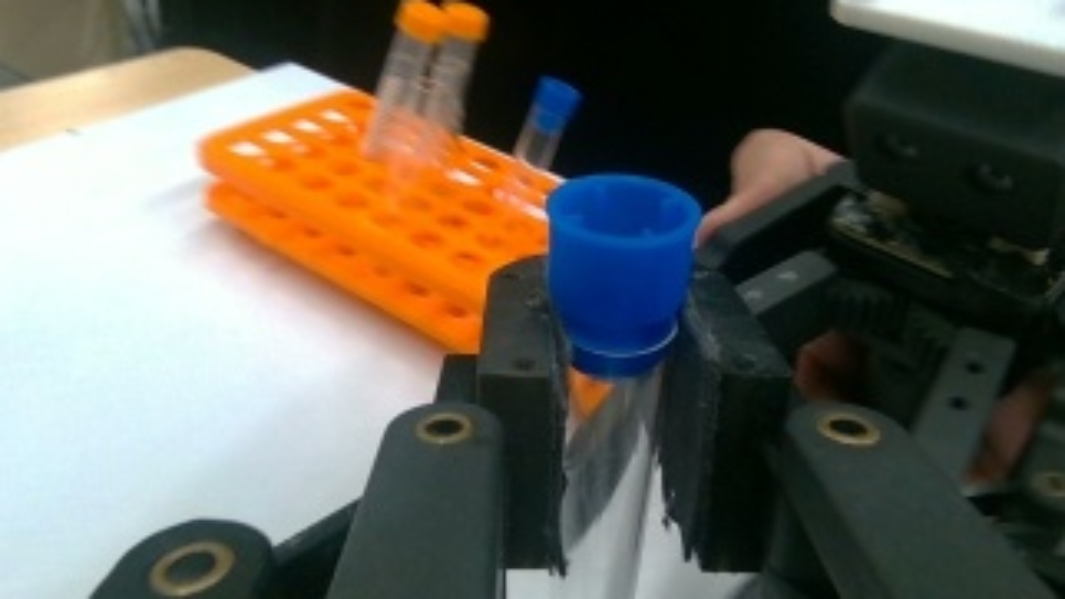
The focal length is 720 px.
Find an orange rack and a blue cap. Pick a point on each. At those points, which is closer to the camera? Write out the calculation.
Orange rack: at (408, 233), depth ≈ 33.1 cm
Blue cap: at (603, 286), depth ≈ 8.2 cm
Comparison: 8.2 < 33.1
Closer: blue cap
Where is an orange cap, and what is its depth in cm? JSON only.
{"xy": [418, 18], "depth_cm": 32.8}
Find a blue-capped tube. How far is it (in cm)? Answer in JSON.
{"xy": [620, 355], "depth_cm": 8.6}
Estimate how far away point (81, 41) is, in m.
1.604
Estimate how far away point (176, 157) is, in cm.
42.6
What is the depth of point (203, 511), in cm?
25.1
